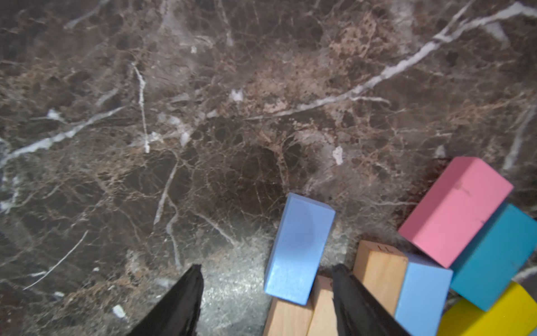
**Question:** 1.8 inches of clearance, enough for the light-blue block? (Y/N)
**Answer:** Y

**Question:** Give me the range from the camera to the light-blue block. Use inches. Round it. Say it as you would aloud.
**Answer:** five inches

